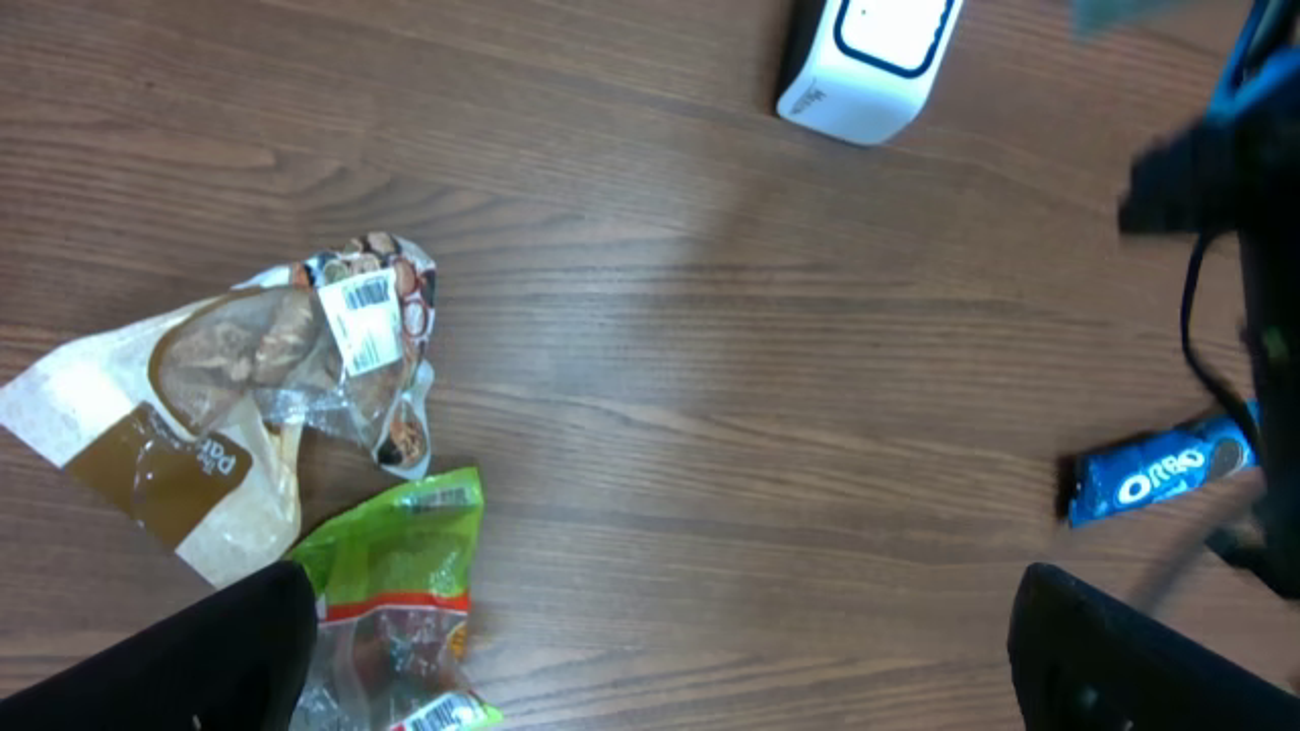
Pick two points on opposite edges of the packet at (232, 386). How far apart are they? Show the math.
True span ≈ 13.6 cm
Endpoints: (201, 301), (290, 543)
Apparent span = √((290 - 201)² + (543 - 301)²) = 258 px
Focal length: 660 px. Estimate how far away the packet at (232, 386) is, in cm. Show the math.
Distance = focal length · true span / apparent span = 660 · 13.6 / 258 = 34.8 cm
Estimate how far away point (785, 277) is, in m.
0.47
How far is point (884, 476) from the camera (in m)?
0.49
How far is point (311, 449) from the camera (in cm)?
39.0
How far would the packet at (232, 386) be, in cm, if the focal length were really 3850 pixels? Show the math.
Distance = focal length · true span / apparent span = 3850 · 13.6 / 258 = 202.9 cm
